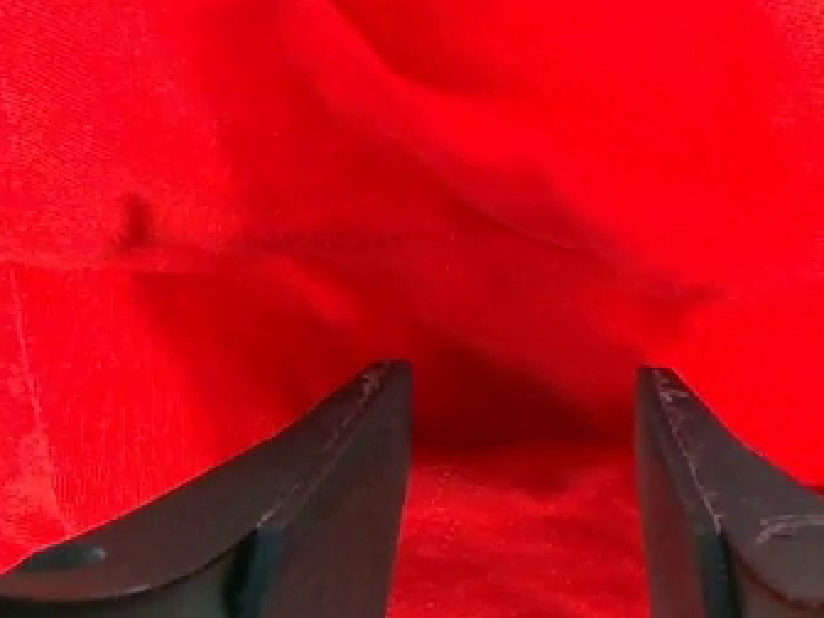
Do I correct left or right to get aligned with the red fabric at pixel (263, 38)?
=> left
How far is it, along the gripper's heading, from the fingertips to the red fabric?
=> 0.7 centimetres
